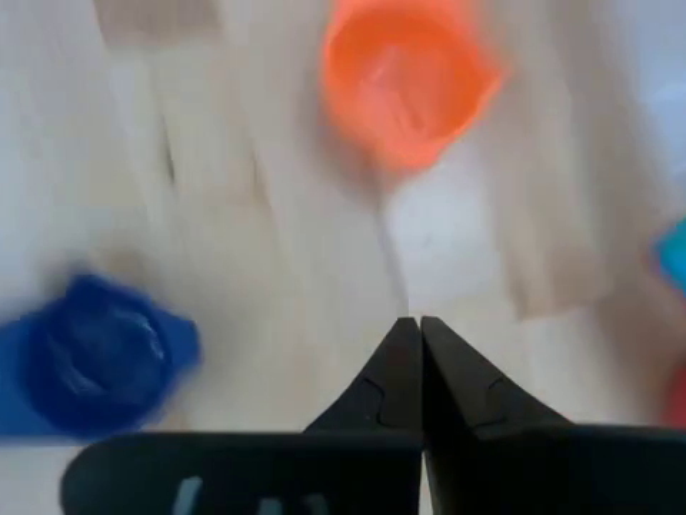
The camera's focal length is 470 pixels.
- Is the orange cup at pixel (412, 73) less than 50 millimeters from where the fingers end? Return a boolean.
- False
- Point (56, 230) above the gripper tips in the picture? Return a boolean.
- True
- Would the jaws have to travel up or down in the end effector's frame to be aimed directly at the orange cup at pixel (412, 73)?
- Up
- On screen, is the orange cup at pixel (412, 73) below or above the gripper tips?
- Above
